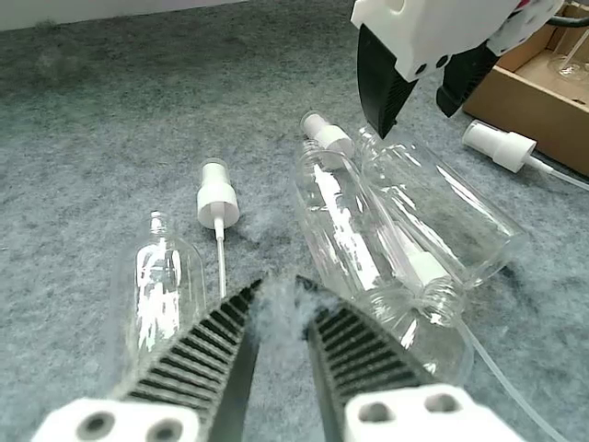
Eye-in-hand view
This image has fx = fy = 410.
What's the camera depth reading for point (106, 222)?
23.6 cm.

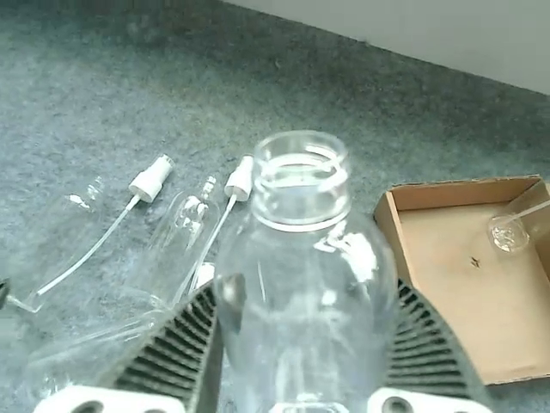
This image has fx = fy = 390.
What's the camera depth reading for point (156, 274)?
31.5 cm.

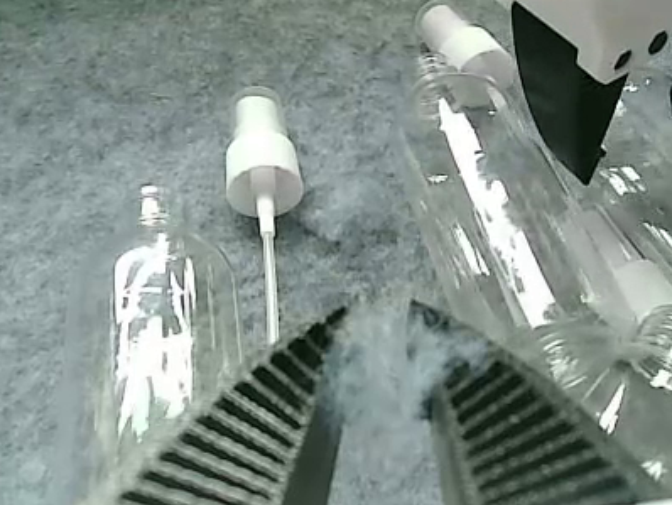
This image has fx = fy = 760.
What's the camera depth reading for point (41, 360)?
21.4 cm.

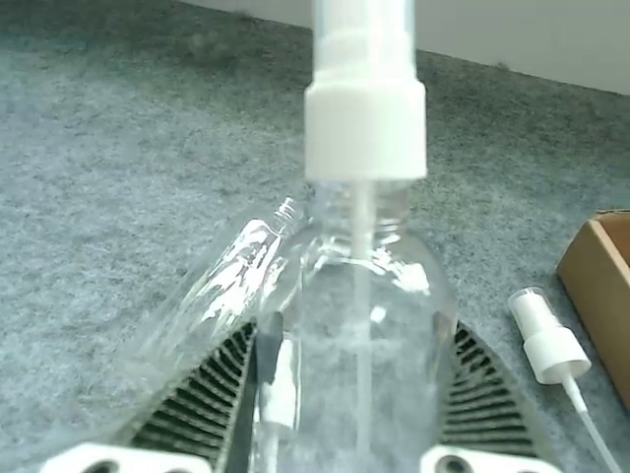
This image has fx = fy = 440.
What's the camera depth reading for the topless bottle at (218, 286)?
22.9 cm.

